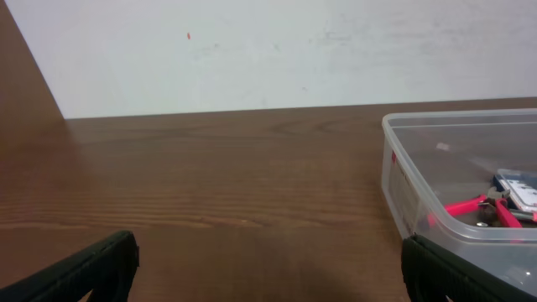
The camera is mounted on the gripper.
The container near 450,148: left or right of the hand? Right
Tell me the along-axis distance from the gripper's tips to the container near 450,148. About 23 centimeters
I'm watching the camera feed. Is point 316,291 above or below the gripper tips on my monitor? Below
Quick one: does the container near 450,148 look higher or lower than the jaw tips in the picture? Higher
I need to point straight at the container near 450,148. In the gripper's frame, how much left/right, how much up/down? Right by 22 centimeters, down by 7 centimeters
